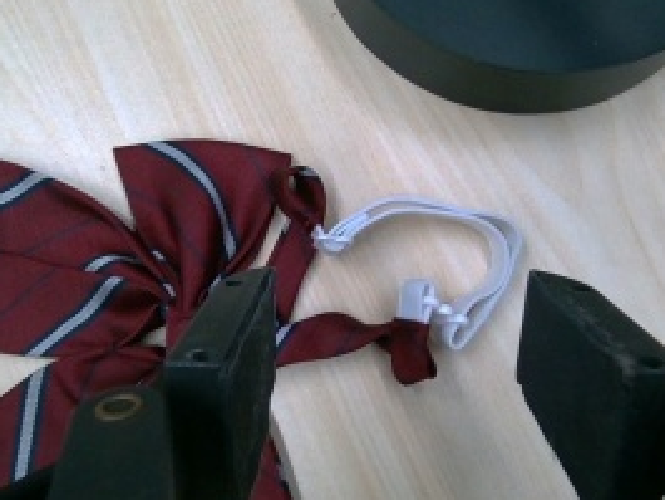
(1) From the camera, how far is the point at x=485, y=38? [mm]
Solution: 195
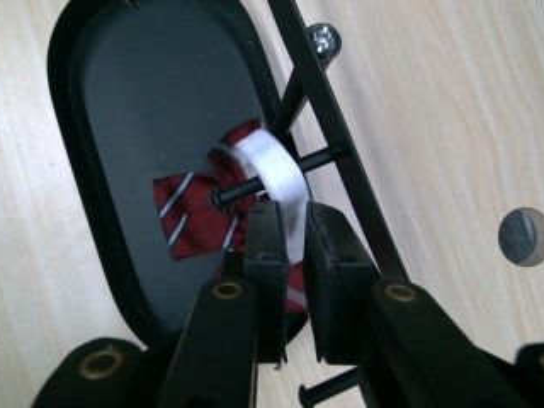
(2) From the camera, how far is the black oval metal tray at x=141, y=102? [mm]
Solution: 282
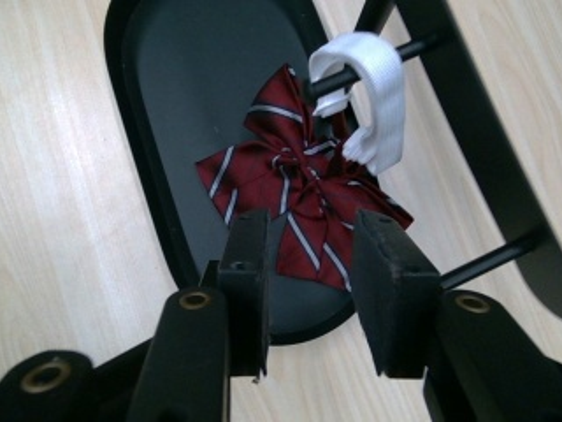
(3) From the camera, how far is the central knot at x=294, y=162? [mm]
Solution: 256
